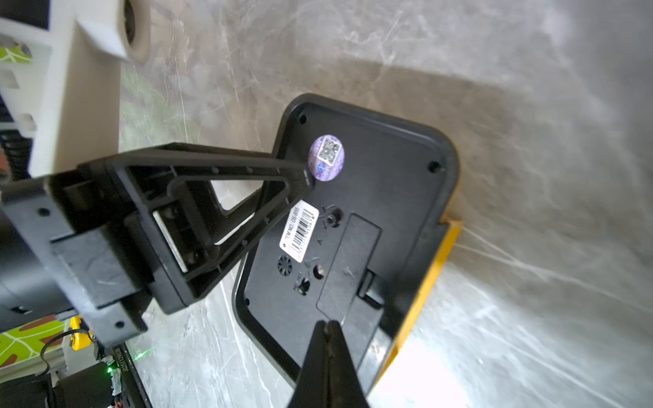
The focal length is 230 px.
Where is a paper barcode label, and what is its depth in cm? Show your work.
Position in the image: (302, 216)
Endpoints: (289, 255), (307, 203)
Size in pixels = sqrt((307 - 289)^2 + (255 - 203)^2) = 55 px
True size ≈ 3.0 cm
Depth = focal length * true size / size in pixels = 230 * 3.0 / 55 = 12.5 cm
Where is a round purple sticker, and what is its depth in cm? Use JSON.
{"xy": [327, 150], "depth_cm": 11.9}
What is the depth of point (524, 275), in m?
0.109
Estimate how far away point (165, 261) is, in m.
0.094
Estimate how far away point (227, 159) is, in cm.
10.4
